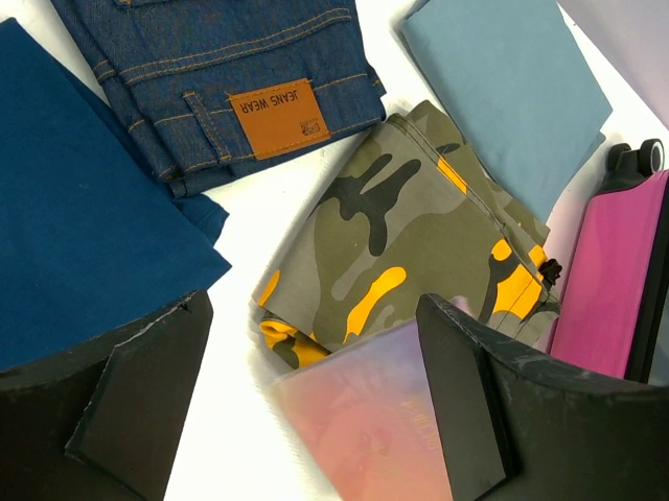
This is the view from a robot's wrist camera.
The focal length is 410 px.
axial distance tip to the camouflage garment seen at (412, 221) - 17.5 centimeters
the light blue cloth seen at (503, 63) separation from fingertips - 42.3 centimeters
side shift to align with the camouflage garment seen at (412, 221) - Right 8.1 centimeters
